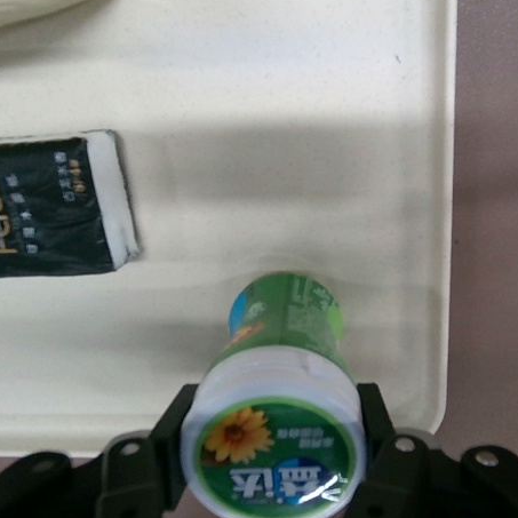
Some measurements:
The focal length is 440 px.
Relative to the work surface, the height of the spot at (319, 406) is 84 mm.
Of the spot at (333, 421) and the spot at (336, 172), the spot at (333, 421) is higher.
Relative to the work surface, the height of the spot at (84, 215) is 31 mm.
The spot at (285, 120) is 0 mm above the work surface.
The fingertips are 56 mm off the work surface.
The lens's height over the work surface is 180 mm.
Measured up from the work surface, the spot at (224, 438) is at 88 mm.
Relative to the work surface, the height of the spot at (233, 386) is 83 mm.
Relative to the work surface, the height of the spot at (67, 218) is 32 mm.
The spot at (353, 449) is 84 mm above the work surface.
